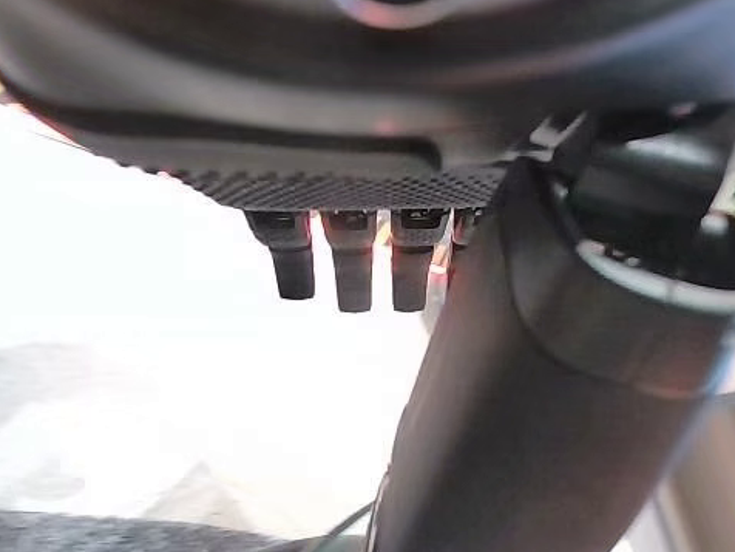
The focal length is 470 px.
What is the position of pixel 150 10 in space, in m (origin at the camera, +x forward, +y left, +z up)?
(0.050, 0.022, 0.026)

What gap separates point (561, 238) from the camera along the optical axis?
0.062 meters

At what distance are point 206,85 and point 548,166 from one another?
0.045 metres

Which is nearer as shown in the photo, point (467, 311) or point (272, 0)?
point (272, 0)

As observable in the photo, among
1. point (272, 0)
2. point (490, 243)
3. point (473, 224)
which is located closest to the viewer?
point (272, 0)

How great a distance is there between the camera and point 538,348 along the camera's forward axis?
6.7cm

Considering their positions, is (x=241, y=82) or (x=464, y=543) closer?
(x=241, y=82)

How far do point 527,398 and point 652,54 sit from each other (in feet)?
0.151

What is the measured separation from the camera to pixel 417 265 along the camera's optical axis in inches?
6.38

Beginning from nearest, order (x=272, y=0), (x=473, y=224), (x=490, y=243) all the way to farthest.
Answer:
(x=272, y=0), (x=490, y=243), (x=473, y=224)

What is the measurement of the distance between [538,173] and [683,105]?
1.8 cm

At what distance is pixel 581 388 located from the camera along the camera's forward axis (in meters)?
0.066

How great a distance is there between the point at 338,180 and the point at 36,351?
1.875 feet

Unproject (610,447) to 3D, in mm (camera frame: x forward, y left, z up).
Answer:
(67, -37, -26)

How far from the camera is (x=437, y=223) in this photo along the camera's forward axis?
0.420ft

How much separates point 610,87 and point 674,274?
0.026m

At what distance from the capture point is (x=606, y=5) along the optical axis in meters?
0.048

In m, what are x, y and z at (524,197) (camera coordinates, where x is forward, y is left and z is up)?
(0.067, -0.022, 0.011)

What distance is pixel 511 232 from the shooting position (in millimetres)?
69

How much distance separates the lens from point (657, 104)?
0.057 metres

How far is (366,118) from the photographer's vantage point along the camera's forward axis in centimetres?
6.0

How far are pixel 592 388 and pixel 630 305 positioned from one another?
14mm

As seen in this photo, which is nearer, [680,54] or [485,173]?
[680,54]
